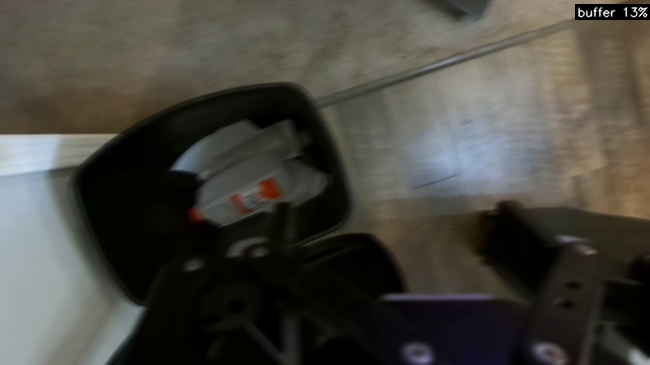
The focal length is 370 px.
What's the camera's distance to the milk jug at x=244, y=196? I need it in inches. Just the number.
34.2
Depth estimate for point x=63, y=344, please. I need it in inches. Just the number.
21.4
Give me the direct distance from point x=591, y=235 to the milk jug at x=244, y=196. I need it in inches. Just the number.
31.3
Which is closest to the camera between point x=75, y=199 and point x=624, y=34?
point x=75, y=199
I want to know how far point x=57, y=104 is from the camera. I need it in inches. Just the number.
42.6
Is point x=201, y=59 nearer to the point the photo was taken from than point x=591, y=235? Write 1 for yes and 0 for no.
0
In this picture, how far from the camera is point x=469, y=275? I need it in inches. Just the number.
48.6
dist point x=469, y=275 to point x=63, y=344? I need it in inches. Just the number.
43.5
